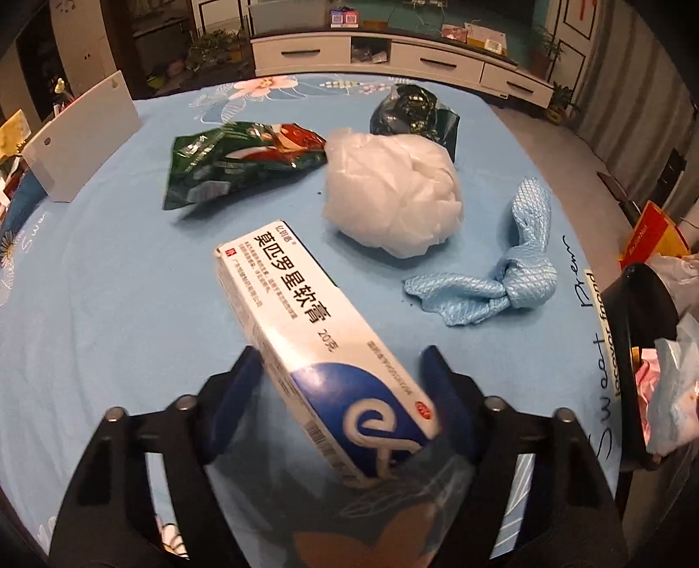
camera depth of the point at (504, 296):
12 cm.
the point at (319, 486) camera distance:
9 cm.
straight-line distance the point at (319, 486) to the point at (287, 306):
8 cm.
